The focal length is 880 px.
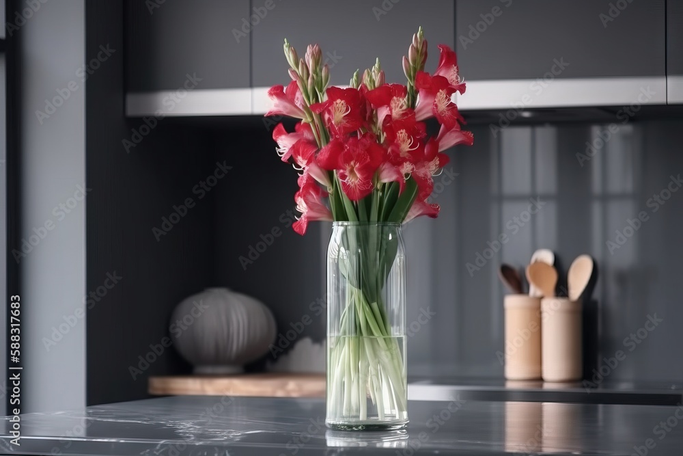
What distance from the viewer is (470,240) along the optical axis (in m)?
2.62

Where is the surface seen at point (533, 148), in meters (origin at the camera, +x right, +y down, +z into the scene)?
(0.56, -0.23, 2.59)

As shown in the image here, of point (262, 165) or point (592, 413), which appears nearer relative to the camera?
point (592, 413)

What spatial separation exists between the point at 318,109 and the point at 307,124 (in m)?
0.06

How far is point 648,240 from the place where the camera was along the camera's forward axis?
2.50m

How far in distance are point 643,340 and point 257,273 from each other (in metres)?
1.17

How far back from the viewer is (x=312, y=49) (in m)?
0.99

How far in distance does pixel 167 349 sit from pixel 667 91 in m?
1.53

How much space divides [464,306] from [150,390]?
939 millimetres

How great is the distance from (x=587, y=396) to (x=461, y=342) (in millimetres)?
503

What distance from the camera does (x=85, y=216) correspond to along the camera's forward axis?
222 cm

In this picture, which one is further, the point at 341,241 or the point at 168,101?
the point at 168,101

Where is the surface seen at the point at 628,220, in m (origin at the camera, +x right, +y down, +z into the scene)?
(0.82, -0.02, 2.52)

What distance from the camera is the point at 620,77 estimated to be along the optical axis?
2166mm

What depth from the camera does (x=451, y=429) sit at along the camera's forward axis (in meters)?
0.95

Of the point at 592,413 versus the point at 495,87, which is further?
the point at 495,87

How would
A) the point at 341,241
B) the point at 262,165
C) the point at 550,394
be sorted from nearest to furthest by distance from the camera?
the point at 341,241, the point at 550,394, the point at 262,165

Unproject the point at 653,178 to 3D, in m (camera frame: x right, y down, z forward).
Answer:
(0.88, -0.14, 2.49)

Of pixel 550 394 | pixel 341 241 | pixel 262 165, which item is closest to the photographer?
pixel 341 241

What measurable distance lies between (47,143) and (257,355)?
0.86 m

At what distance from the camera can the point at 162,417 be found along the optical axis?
43.0 inches

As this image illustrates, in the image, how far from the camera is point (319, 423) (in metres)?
1.03

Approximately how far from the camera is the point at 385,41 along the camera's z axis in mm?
2301
